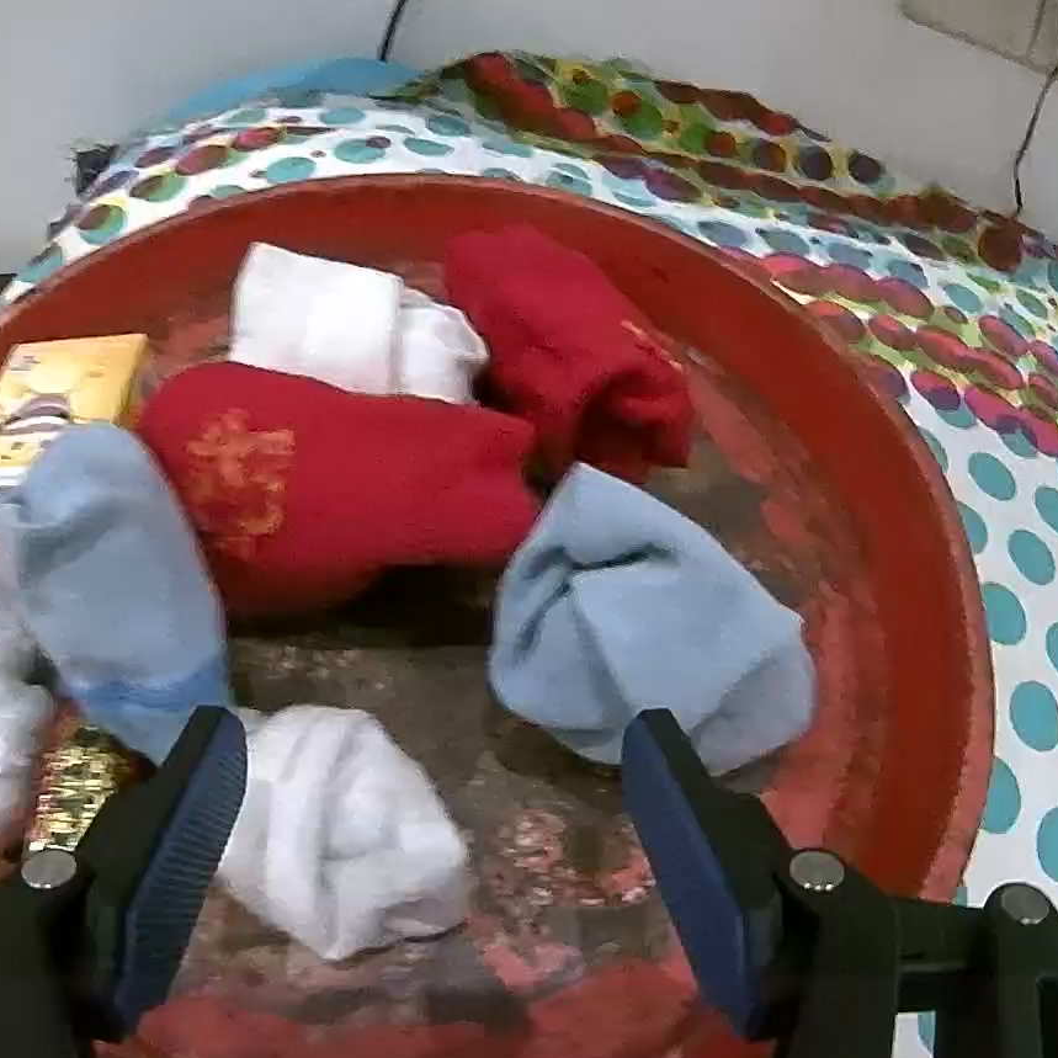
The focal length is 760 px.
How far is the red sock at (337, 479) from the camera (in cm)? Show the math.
Actual size ≈ 5.0 cm
Edges: (329, 386), (349, 598)
Apparent size = √((349 − 329)² + (598 − 386)²) = 213 px
Depth = focal length × actual size / apparent size = 760 × 5.0 / 213 = 17.8 cm
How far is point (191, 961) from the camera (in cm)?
14.6
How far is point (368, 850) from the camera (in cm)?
13.5
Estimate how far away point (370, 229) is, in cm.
28.7
